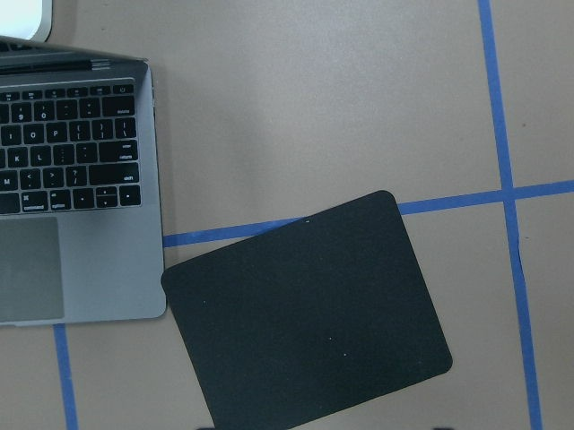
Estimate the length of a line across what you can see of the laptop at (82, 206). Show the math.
True span ≈ 21.8 cm
Edges: (82, 51), (82, 322)
Apparent span = 322 - 51 = 271 px
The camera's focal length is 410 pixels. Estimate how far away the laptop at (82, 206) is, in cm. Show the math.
Depth = focal length * true span / apparent span = 410 * 21.8 / 271 = 33.0 cm
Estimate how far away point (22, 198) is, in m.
0.340
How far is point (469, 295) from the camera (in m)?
0.350
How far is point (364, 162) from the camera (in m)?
0.349
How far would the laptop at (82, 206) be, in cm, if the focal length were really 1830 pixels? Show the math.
Depth = focal length * true span / apparent span = 1830 * 21.8 / 271 = 147.2 cm
